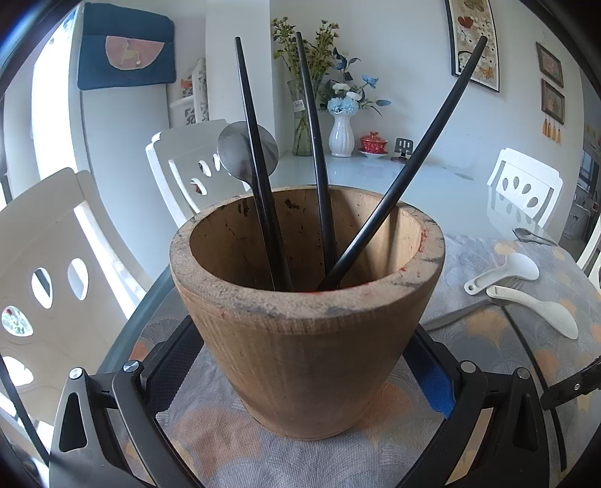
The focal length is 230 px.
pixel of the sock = No sock in this image
